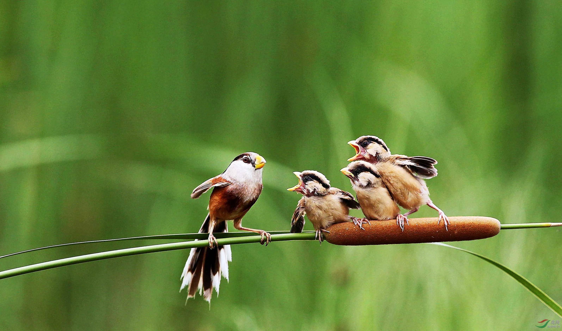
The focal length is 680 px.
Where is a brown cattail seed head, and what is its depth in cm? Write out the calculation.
Pixel: (413, 231)
Edges: (324, 235), (499, 226)
Size in the image = √((499 − 324)² + (235 − 226)²) = 175 px
True size ≈ 19.0 cm
Depth = focal length × true size / size in the image = 680 × 19.0 / 175 = 73.8 cm
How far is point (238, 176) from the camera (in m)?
0.877
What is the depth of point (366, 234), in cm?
74.5
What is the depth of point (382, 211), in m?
0.832
